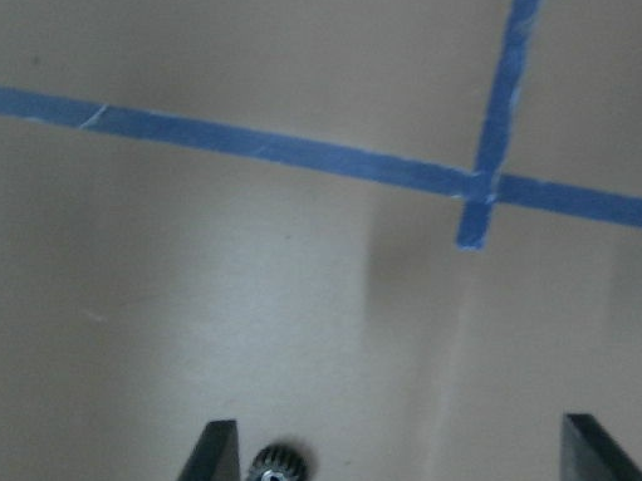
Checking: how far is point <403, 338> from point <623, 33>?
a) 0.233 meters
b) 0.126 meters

b)

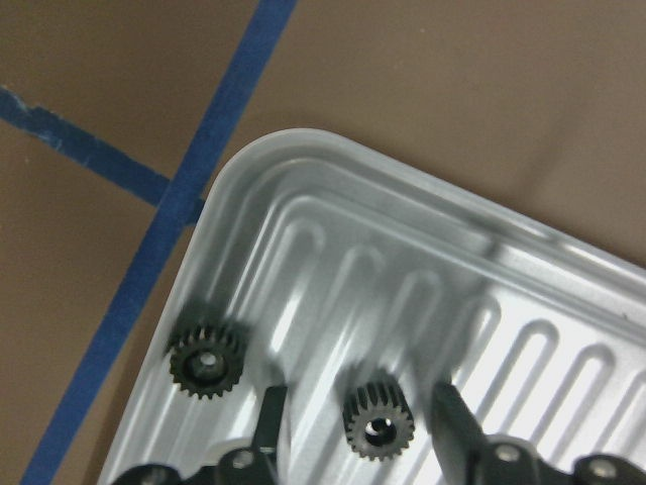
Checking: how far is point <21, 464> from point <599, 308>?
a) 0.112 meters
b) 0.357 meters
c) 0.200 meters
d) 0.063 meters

c)

